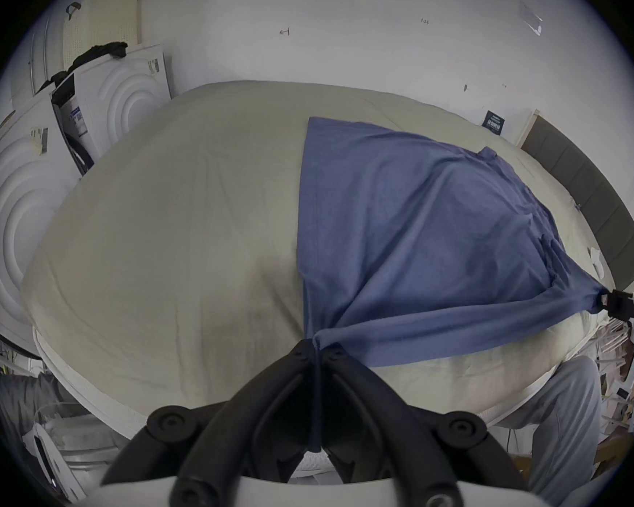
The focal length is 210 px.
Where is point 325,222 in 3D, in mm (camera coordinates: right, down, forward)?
(9, -33, 219)

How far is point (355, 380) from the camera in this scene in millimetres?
71

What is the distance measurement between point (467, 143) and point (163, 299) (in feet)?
2.59

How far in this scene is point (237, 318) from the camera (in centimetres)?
15.7

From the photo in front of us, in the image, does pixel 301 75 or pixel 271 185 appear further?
pixel 301 75

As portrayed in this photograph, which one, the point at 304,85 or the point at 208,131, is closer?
the point at 208,131

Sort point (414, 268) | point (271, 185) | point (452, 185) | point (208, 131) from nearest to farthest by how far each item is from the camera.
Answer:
point (414, 268) → point (271, 185) → point (452, 185) → point (208, 131)

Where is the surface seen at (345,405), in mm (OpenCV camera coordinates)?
(11, 60, 67)

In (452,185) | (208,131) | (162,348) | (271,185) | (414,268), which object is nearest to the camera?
(162,348)

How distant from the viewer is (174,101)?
1.758ft

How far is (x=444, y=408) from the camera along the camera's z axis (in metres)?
0.12

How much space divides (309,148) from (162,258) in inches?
10.43

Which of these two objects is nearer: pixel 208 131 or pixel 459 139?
pixel 208 131

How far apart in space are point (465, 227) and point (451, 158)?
0.20 metres

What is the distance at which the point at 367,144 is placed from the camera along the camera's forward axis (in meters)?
0.32

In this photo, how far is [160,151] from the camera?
0.30 m

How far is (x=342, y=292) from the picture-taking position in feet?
0.56

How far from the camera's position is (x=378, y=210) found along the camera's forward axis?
235mm

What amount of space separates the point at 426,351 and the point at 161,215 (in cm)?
32.2

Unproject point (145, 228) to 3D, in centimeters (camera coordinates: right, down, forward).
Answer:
(-21.6, -3.2, 20.0)

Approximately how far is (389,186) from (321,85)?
0.73 meters

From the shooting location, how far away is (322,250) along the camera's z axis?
19.9 centimetres

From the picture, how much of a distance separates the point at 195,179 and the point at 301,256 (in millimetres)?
204
